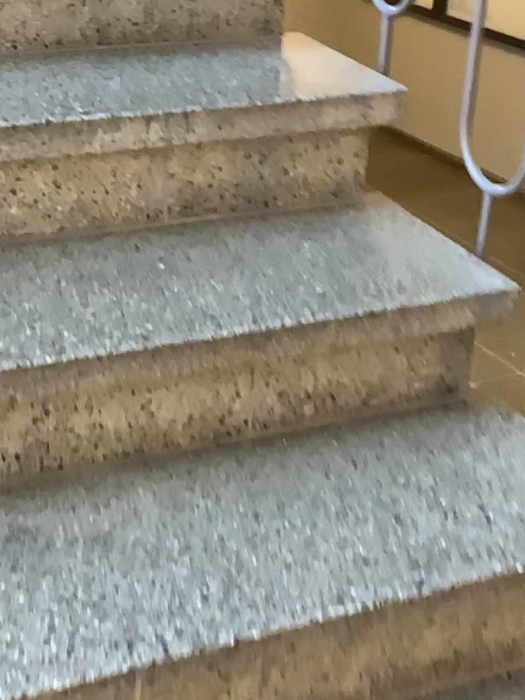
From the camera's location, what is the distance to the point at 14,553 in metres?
1.32

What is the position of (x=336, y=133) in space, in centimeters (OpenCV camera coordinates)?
(10, -29, 175)

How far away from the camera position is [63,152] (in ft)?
5.19

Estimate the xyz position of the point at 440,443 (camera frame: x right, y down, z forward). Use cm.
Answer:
(21, 11, 159)

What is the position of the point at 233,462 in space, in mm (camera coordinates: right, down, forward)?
(-34, 130, 1525)

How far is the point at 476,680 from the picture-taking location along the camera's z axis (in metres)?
1.42

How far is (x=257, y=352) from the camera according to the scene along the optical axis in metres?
1.47

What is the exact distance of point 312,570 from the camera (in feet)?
4.35

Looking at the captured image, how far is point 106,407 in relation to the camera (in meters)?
1.41

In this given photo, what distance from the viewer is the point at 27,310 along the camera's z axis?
1456 millimetres

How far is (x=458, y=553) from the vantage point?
137cm

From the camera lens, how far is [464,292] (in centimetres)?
160
